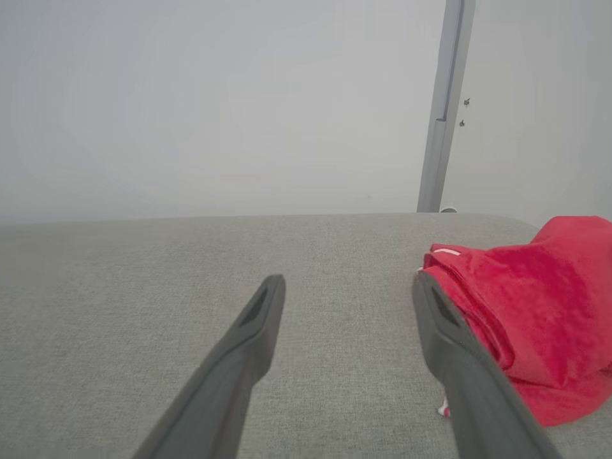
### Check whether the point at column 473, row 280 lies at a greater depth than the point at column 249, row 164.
No

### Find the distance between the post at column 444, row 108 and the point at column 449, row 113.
About 0.013 m, straight-line.

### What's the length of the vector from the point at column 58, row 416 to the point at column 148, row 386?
I get 0.057 m.

